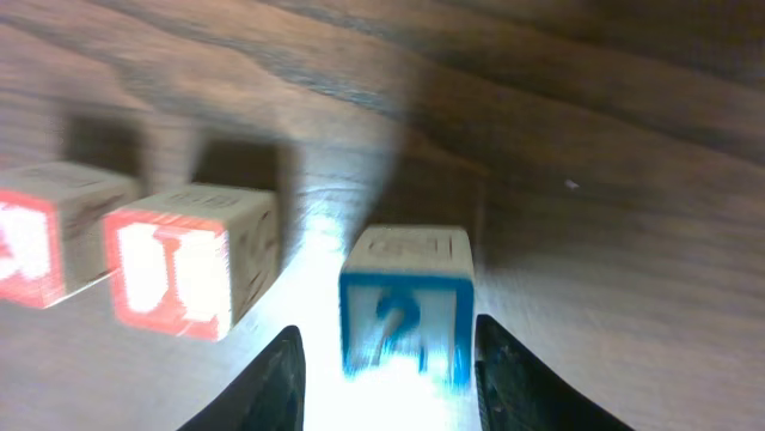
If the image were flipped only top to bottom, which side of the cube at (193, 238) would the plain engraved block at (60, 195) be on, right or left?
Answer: left
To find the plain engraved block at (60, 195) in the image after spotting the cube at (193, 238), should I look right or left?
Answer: left
